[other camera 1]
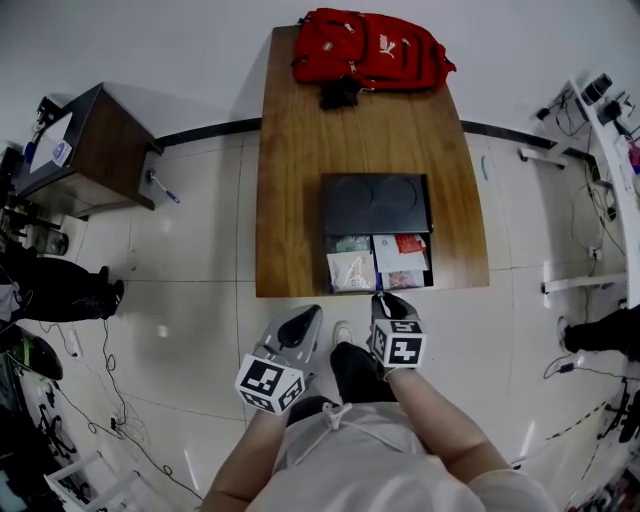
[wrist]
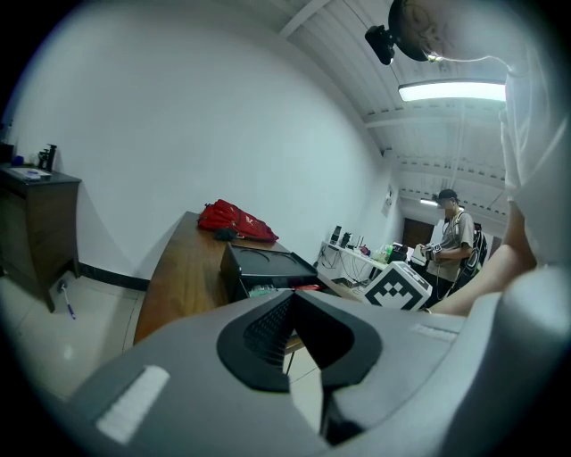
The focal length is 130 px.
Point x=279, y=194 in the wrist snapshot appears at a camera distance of 1.22 m.
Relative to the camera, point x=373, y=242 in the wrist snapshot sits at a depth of 2.45 m.
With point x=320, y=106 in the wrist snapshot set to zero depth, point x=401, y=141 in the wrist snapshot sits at 0.64 m.
